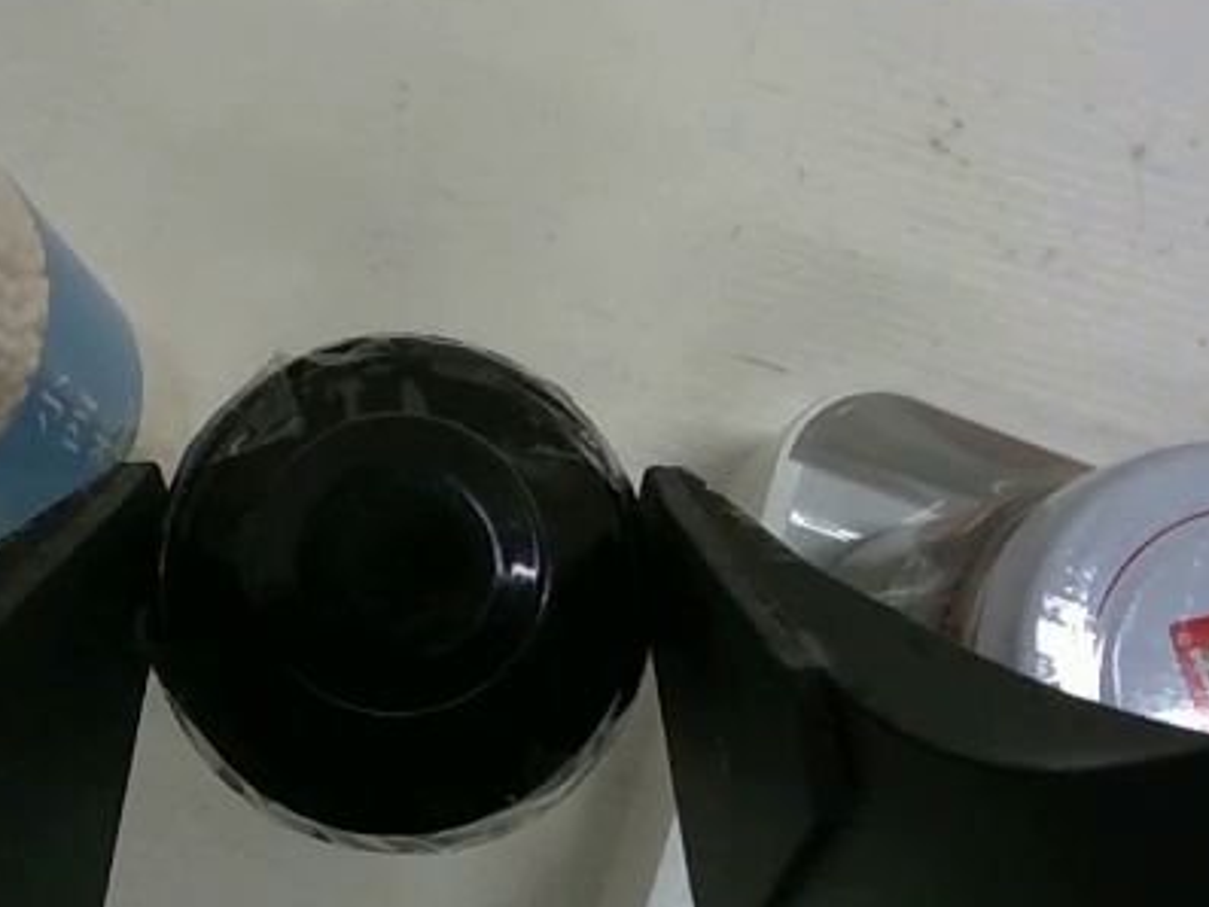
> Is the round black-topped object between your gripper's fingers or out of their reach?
It is positioned between the two gripper fingers.
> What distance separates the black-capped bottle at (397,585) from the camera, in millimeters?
The distance from the camera to the black-capped bottle at (397,585) is 122 millimeters.
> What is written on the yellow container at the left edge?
The container there is blue, not yellow.
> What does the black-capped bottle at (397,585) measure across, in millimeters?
A grasp on the black-capped bottle at (397,585) requires a jaw opening of about 53 millimeters.
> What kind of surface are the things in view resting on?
An off-white surface with small dark marks
